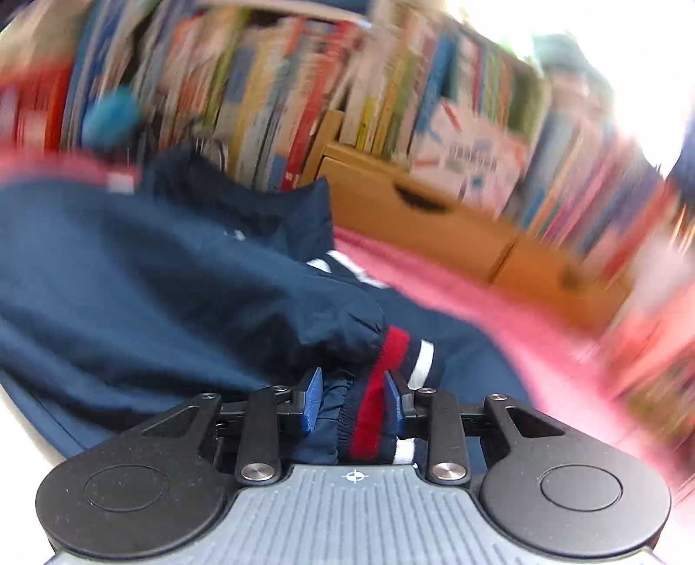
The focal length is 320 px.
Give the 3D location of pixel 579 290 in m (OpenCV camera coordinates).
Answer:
(0.305, -0.012, 0.368)

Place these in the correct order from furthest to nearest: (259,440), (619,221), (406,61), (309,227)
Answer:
1. (619,221)
2. (406,61)
3. (309,227)
4. (259,440)

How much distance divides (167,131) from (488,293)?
0.430 metres

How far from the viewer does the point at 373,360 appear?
0.131 metres

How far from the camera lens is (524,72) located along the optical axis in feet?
0.982

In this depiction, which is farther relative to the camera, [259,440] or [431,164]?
[431,164]

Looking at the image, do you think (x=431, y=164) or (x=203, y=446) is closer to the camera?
(x=203, y=446)

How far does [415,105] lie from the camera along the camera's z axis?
0.334m

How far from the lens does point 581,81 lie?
11.37 inches

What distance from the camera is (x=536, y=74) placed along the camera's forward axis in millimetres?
295

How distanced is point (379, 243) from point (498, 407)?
0.278 metres

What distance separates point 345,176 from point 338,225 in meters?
0.053

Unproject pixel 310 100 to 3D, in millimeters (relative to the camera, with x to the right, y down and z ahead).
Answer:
(-46, -206, 290)

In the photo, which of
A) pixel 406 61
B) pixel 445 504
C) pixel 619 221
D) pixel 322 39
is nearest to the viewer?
pixel 445 504

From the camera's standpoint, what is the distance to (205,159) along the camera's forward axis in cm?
26.8

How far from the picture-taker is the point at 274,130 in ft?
1.075

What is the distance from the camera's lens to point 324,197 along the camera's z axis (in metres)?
0.250

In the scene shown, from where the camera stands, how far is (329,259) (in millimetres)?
235

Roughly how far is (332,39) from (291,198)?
0.618 ft

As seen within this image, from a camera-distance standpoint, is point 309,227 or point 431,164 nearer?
point 309,227

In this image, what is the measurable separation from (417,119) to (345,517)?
0.397 meters

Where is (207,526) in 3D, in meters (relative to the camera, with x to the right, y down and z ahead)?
(-0.024, 0.037, 0.040)

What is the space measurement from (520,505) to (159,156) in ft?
1.030
